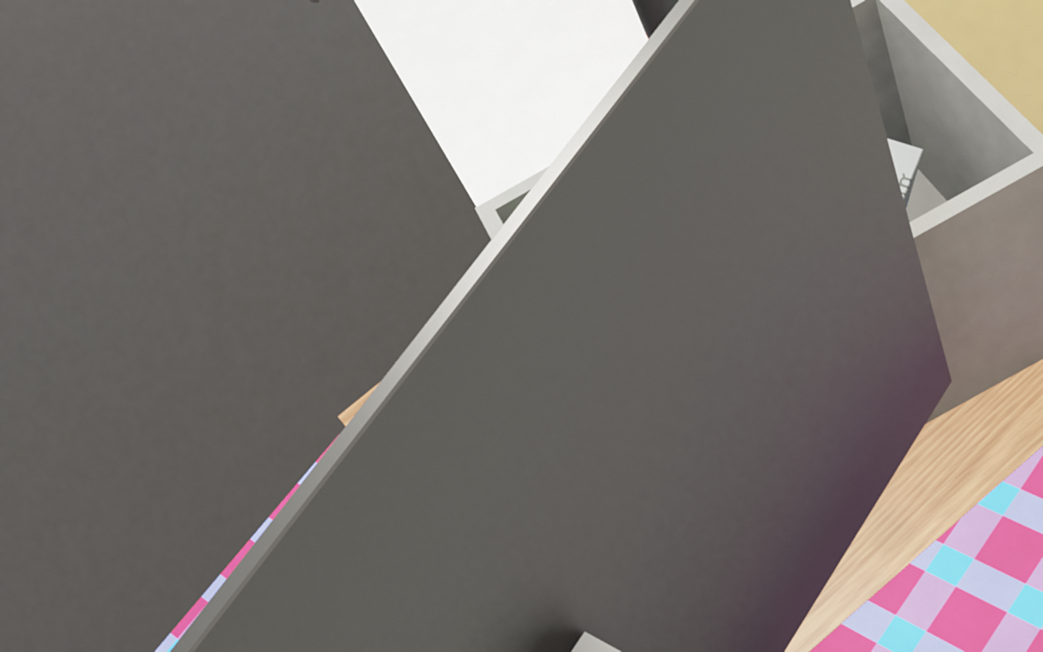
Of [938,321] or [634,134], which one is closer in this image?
[634,134]

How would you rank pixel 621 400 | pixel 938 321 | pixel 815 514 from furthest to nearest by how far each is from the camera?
1. pixel 938 321
2. pixel 815 514
3. pixel 621 400

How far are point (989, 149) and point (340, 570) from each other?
0.558 meters

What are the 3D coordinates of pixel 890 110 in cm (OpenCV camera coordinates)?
(25.3, -14.8, 101.9)

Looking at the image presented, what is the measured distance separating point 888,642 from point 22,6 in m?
0.799

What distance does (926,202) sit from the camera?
1.046 meters

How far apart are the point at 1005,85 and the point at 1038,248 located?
60.4cm

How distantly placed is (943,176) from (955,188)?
16mm

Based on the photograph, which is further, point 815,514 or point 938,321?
point 938,321

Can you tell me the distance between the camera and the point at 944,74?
2.944ft

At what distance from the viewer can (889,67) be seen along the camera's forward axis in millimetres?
992

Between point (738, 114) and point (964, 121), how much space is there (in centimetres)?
37.1

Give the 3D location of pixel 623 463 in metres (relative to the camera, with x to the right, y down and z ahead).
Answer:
(0.042, 0.056, 0.606)

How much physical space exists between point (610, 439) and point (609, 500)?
2.9cm

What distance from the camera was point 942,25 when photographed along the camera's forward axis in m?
1.407

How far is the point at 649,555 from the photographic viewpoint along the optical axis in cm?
64.4

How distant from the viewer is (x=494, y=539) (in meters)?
0.554

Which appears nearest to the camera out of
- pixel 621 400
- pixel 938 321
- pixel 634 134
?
pixel 634 134

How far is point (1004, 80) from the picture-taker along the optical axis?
4.629 ft

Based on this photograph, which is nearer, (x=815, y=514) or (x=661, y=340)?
(x=661, y=340)

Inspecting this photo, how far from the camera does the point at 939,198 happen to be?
1043mm

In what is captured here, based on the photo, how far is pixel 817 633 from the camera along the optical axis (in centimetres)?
88.5

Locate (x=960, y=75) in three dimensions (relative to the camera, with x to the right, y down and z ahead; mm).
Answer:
(260, -148, 878)
